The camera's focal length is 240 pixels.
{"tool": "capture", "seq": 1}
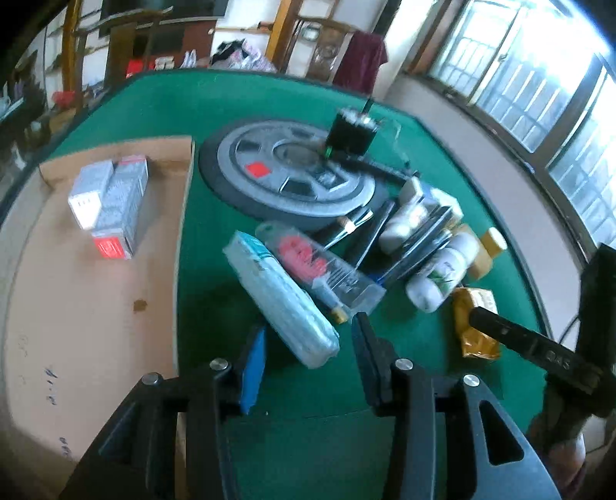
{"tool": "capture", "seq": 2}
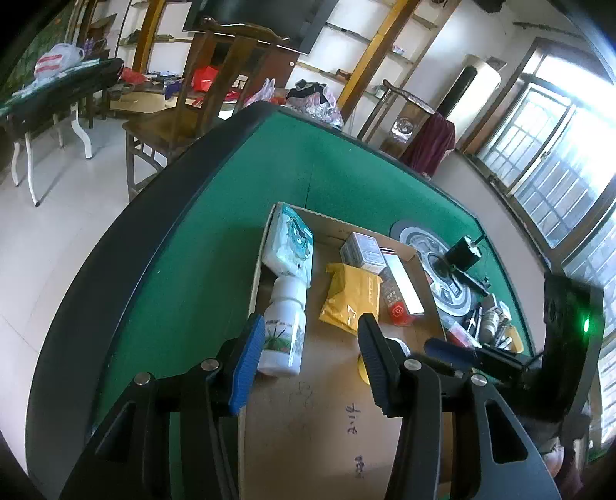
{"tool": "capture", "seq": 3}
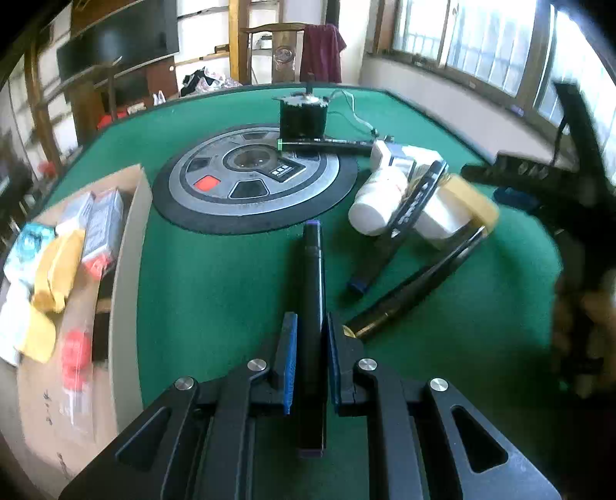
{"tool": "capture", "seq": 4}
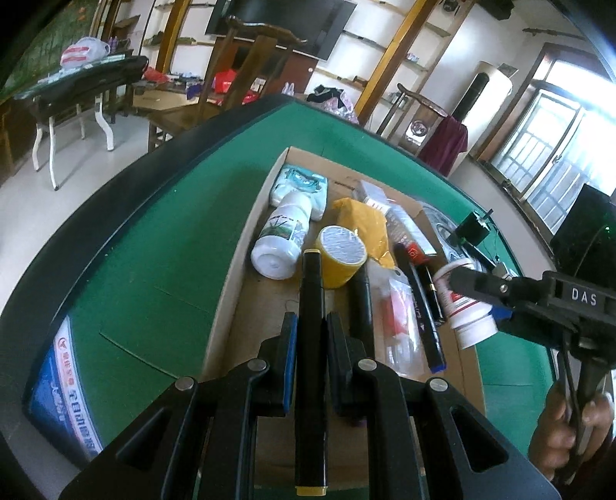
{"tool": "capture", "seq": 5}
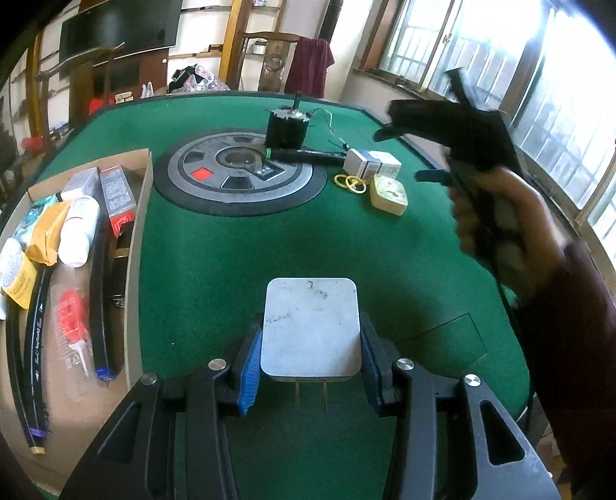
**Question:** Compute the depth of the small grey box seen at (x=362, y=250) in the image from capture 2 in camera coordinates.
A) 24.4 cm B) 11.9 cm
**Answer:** A) 24.4 cm

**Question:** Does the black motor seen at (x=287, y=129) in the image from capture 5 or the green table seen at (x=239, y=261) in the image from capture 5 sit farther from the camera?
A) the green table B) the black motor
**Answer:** B) the black motor

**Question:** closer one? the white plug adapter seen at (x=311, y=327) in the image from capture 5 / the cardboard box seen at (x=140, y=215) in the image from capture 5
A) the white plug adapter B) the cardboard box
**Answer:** A) the white plug adapter

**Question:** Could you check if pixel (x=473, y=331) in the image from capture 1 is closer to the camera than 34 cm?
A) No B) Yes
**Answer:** B) Yes

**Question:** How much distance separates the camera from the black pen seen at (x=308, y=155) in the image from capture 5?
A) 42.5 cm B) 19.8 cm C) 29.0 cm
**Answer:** C) 29.0 cm

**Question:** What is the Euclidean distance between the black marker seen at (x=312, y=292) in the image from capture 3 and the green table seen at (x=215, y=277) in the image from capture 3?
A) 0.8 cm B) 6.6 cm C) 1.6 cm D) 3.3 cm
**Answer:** B) 6.6 cm

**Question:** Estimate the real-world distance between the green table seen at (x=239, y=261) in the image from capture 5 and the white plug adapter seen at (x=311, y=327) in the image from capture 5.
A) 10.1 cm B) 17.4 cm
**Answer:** A) 10.1 cm

